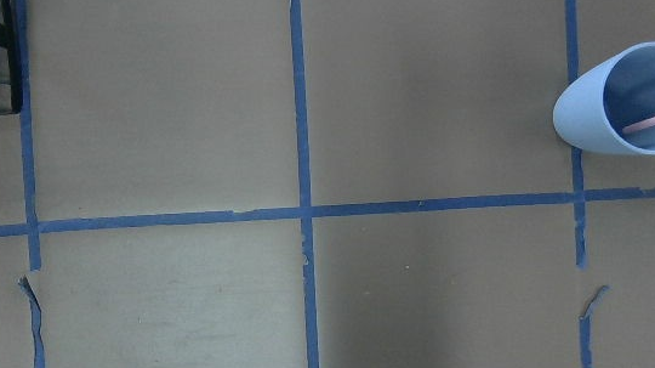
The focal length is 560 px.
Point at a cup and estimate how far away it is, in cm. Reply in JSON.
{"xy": [649, 80], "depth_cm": 43.6}
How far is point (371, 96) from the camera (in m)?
0.49
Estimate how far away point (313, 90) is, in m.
0.49
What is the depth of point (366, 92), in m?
0.49
